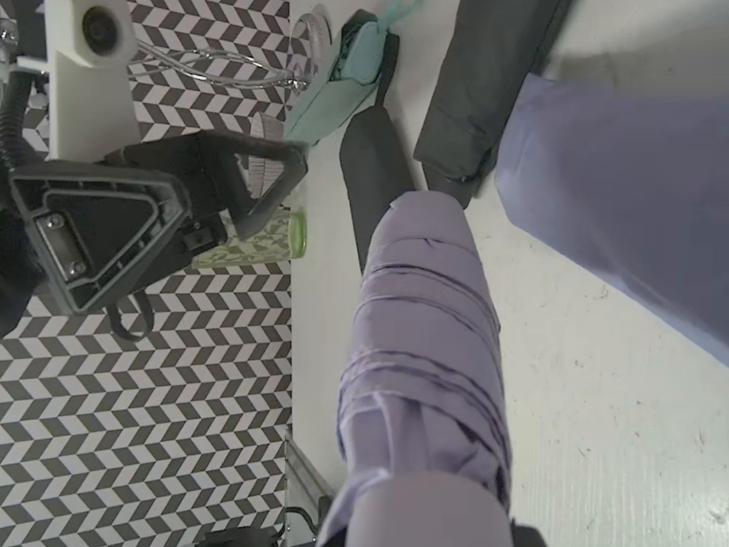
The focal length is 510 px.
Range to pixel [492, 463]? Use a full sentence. The range from the camera to pixel [492, 463] is 8.9 centimeters.
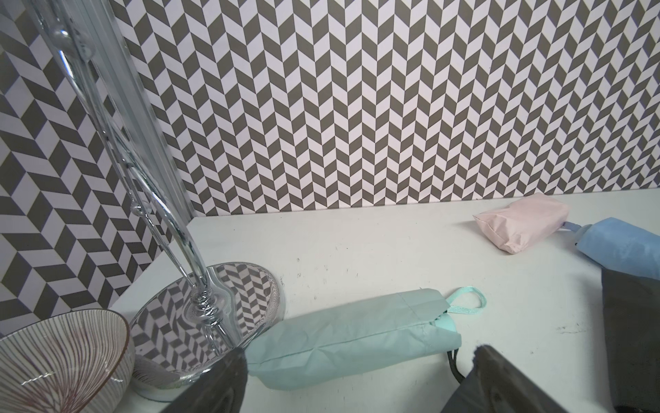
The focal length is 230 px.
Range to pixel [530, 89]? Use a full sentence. The range from the camera to pixel [530, 89] is 42.4 centimeters.
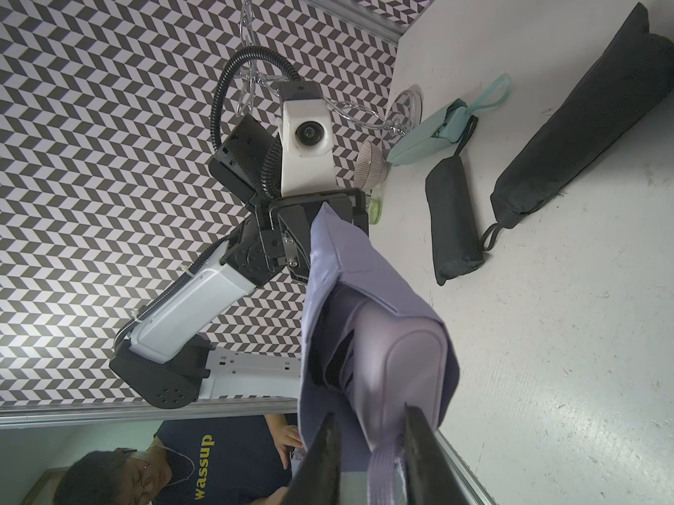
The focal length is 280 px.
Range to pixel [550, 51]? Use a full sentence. The range from the camera to pixel [550, 51] is 32.2 centimeters.
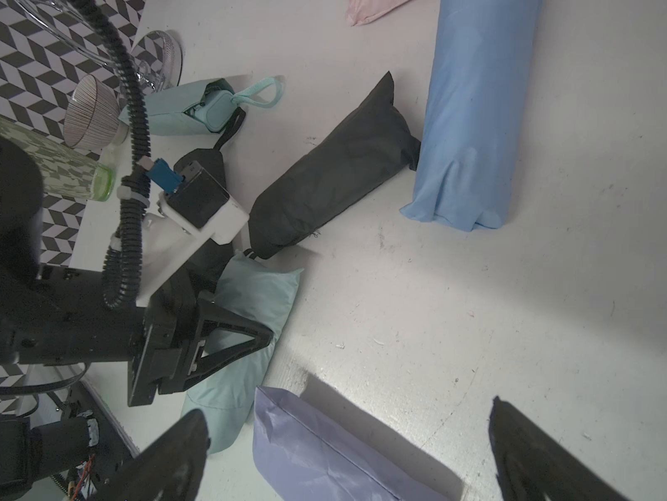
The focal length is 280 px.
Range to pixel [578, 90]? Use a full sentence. The range from the camera to pixel [578, 90] is 19.6 centimeters.
